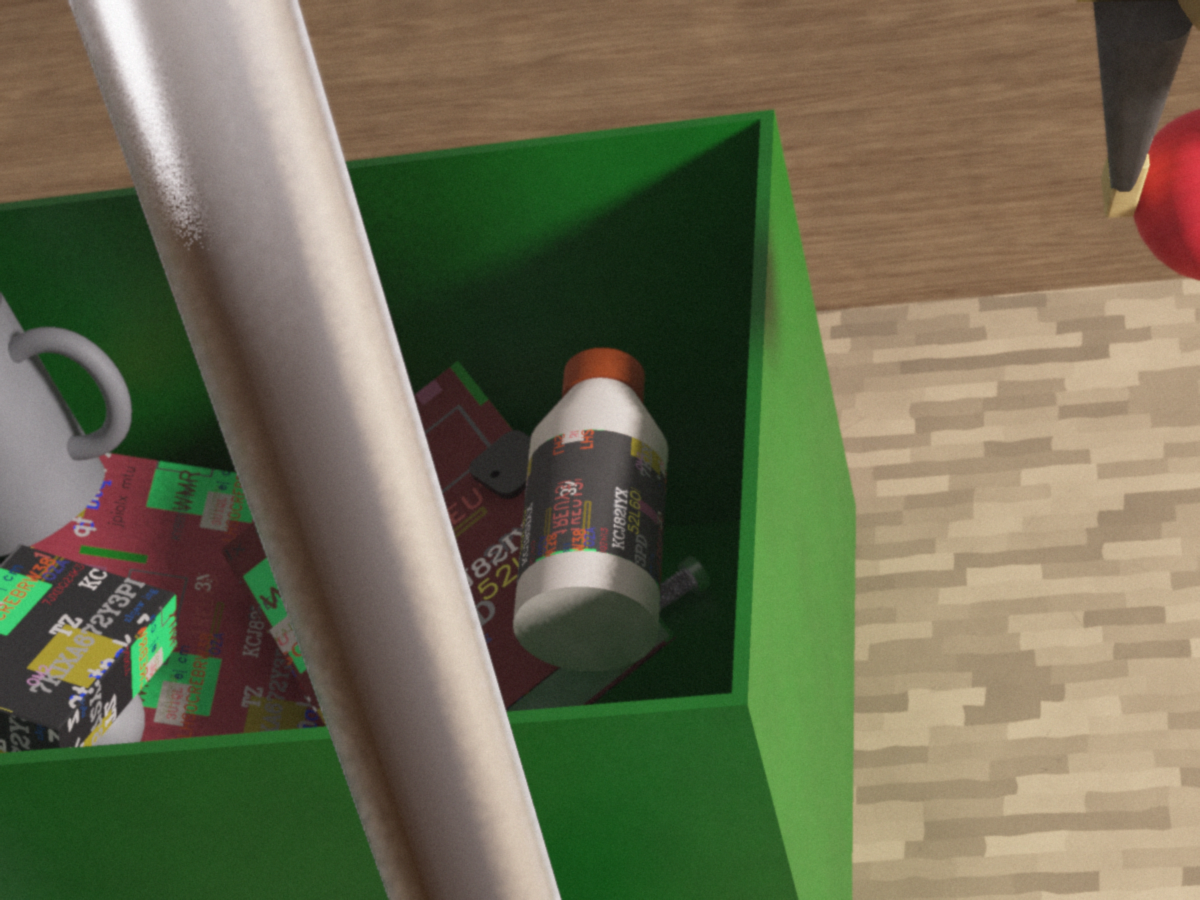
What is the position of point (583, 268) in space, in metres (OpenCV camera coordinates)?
(-0.007, -0.073, 1.155)

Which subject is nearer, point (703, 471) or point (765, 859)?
point (765, 859)

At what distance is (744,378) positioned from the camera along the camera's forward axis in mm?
1191

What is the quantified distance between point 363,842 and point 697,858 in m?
0.11

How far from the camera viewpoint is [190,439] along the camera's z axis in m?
1.24

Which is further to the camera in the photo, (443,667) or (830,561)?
(830,561)

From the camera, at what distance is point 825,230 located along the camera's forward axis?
2.35 meters

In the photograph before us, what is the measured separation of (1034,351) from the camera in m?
1.29

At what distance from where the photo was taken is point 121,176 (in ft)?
8.56

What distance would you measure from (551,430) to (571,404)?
0.041ft

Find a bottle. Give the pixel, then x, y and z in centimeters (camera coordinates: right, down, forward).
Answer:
[593, 521], at (-0.2, 2.5, 98.8)

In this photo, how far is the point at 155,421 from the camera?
1.23 meters

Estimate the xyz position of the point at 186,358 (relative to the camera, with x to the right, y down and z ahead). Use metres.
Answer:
(-0.175, -0.039, 1.206)

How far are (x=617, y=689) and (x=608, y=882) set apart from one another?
9.65 inches

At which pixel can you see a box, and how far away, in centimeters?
[74,648], 105.0 centimeters

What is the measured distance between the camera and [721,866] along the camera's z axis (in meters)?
0.94

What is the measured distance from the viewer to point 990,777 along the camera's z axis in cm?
112.5

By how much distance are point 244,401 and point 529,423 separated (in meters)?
0.61

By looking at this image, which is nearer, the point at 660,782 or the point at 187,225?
the point at 187,225
